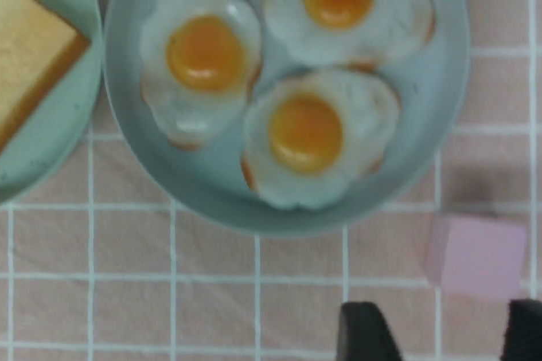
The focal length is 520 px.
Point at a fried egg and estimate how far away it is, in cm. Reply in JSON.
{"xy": [320, 124], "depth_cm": 27.3}
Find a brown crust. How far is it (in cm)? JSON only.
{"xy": [63, 63], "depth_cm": 28.7}
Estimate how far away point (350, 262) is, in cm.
28.2
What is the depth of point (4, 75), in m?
0.284
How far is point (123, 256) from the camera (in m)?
0.297
